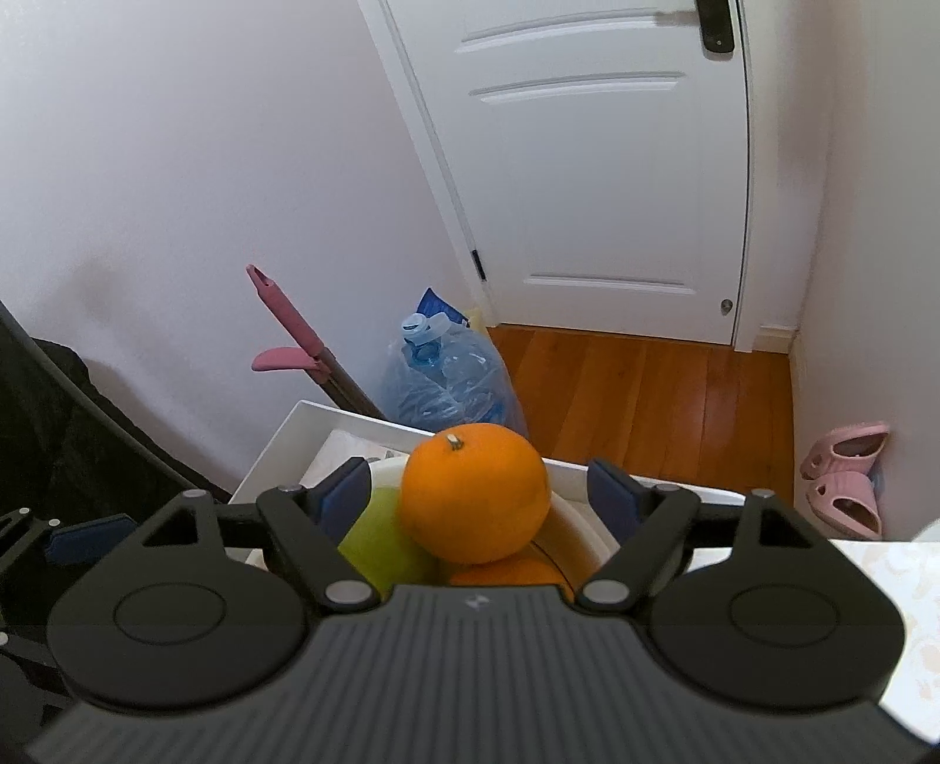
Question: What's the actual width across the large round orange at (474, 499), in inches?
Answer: 2.0 inches

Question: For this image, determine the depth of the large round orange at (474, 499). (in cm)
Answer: 14.0 centimetres

